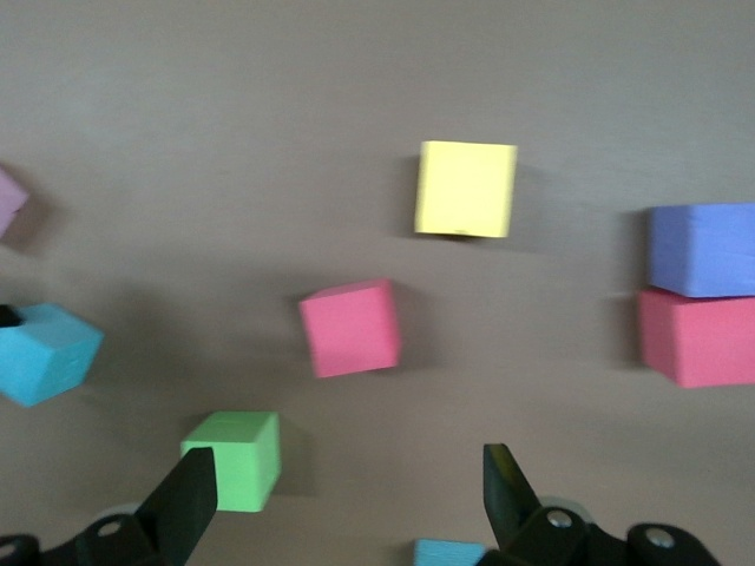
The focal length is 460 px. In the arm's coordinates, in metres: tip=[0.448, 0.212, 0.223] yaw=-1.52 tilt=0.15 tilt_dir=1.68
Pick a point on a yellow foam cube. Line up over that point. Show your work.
Yellow foam cube: pixel (465, 191)
Where the gripper would land: (405, 322)
Gap right in the picture ≈ 0.047 m
Gap up in the picture ≈ 0.103 m
Picture right, in the arm's axes = (cos(yaw), sin(yaw)) = (cos(-1.52), sin(-1.52)) = (0.051, -0.999)
Picture up, in the arm's axes = (-sin(yaw), cos(yaw)) = (0.999, 0.051)
Move = gap right · picture right + gap up · picture up = 0.047 · (0.051, -0.999) + 0.103 · (0.999, 0.051) = (0.105, -0.042) m
Target = tip + move = (0.448, 0.212) + (0.105, -0.042) = (0.553, 0.170) m
Distance to move = √(0.105² + (-0.042)²) = 0.113 m
Lined up before moving (within 0.02 m)? 0.113 ≥ 0.02, so no
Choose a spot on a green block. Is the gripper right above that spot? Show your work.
Green block: pixel (242, 439)
Where the gripper would land: (405, 322)
Gap right in the picture ≈ -0.126 m
Gap up in the picture ≈ -0.086 m
Picture right, in the arm's axes = (cos(yaw), sin(yaw)) = (cos(-1.52), sin(-1.52)) = (0.051, -0.999)
Picture up, in the arm's axes = (-sin(yaw), cos(yaw)) = (0.999, 0.051)
Move = gap right · picture right + gap up · picture up = -0.126 · (0.051, -0.999) + (-0.086) · (0.999, 0.051) = (-0.092, 0.121) m
Target = tip + move = (0.448, 0.212) + (-0.092, 0.121) = (0.356, 0.333) m
Distance to move = √((-0.092)² + 0.121²) = 0.152 m
Lined up (within 0.02 m)? 0.152 ≥ 0.02, so no
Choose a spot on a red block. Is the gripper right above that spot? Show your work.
Red block: pixel (698, 341)
Where the gripper would land: (405, 322)
Gap right in the picture ≈ 0.202 m
Gap up in the picture ≈ 0.001 m
Picture right, in the arm's axes = (cos(yaw), sin(yaw)) = (cos(-1.52), sin(-1.52)) = (0.051, -0.999)
Picture up, in the arm's axes = (-sin(yaw), cos(yaw)) = (0.999, 0.051)
Move = gap right · picture right + gap up · picture up = 0.202 · (0.051, -0.999) + 0.001 · (0.999, 0.051) = (0.011, -0.202) m
Target = tip + move = (0.448, 0.212) + (0.011, -0.202) = (0.459, 0.010) m
Distance to move = √(0.011² + (-0.202)²) = 0.202 m
Lined up (within 0.02 m)? 0.202 ≥ 0.02, so no
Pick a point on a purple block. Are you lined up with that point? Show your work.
Purple block: pixel (14, 195)
Where the gripper would land: (405, 322)
Gap right in the picture ≈ -0.363 m
Gap up in the picture ≈ 0.116 m
Picture right, in the arm's axes = (cos(yaw), sin(yaw)) = (cos(-1.52), sin(-1.52)) = (0.051, -0.999)
Picture up, in the arm's axes = (-sin(yaw), cos(yaw)) = (0.999, 0.051)
Move = gap right · picture right + gap up · picture up = -0.363 · (0.051, -0.999) + 0.116 · (0.999, 0.051) = (0.097, 0.369) m
Target = tip + move = (0.448, 0.212) + (0.097, 0.369) = (0.545, 0.581) m
Distance to move = √(0.097² + 0.369²) = 0.382 m
Lined up (within 0.02 m)? 0.382 ≥ 0.02, so no
